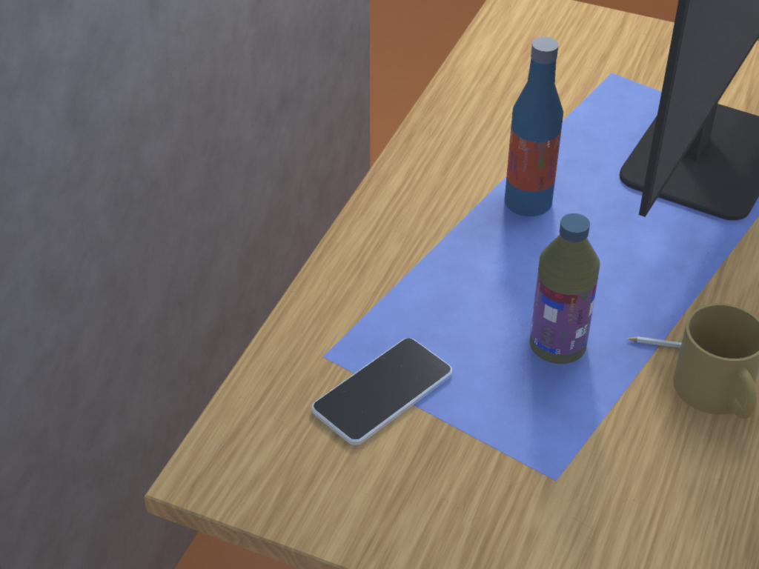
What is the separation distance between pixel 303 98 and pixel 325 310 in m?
0.593

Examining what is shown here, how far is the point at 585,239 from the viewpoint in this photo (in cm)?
133.3

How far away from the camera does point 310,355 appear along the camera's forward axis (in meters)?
1.431

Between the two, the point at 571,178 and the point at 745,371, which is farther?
the point at 571,178

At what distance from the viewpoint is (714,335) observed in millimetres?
1404

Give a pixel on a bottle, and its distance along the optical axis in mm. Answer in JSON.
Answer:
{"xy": [535, 135], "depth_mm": 1517}

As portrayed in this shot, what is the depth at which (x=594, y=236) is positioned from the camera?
157.5cm

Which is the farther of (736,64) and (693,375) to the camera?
(736,64)

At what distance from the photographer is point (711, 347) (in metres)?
1.416

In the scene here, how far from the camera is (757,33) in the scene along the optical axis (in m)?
1.689

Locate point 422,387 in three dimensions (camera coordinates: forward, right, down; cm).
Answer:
(138.6, 4.6, 11.1)

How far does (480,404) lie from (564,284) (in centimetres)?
15.7

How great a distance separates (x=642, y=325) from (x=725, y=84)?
350 mm

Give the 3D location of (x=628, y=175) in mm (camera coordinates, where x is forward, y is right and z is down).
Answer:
(1645, 316, -138)

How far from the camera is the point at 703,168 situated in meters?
1.656

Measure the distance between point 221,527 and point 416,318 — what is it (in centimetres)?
34.6

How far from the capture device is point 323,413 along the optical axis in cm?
135.9

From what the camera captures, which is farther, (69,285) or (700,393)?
(69,285)
